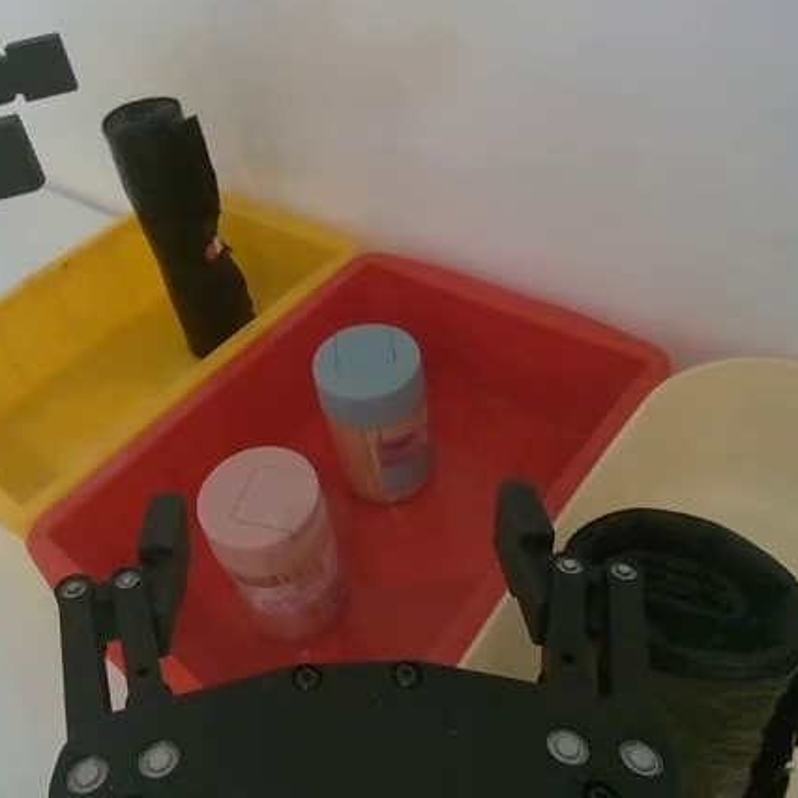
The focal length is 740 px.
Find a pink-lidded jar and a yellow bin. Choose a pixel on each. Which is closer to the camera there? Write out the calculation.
Pink-lidded jar: at (263, 506), depth ~ 28.7 cm
Yellow bin: at (21, 396), depth ~ 48.7 cm
Comparison: 28.7 < 48.7
Closer: pink-lidded jar
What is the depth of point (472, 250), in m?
0.404
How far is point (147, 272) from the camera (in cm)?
52.4
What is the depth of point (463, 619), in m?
0.250
